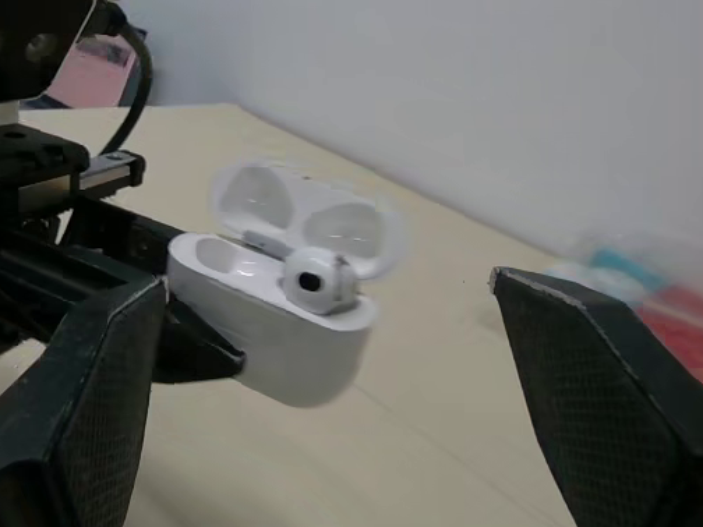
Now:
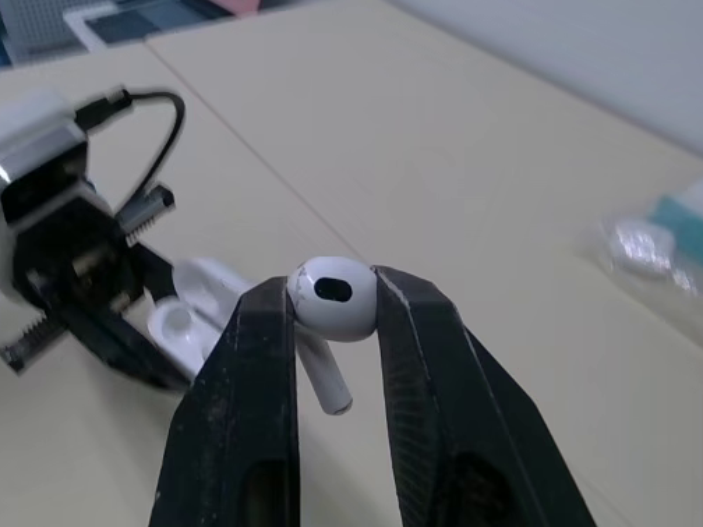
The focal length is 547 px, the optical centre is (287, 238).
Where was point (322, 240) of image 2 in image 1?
hidden
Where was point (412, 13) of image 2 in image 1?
[276, 123]
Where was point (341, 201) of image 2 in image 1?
hidden
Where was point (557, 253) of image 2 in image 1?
[460, 316]
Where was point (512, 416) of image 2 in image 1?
on the gripper
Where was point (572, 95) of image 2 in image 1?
[428, 195]
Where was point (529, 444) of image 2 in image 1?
on the gripper
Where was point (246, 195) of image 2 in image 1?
hidden
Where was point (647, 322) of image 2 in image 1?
hidden
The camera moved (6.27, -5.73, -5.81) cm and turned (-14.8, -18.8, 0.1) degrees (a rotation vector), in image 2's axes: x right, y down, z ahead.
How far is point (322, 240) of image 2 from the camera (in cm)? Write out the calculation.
Same point in image 1: hidden, so can't triangulate
Depth by eye ≈ 44.7 cm
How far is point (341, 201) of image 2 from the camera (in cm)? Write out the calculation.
Same point in image 1: hidden, so can't triangulate
Depth by eye ≈ 48.4 cm
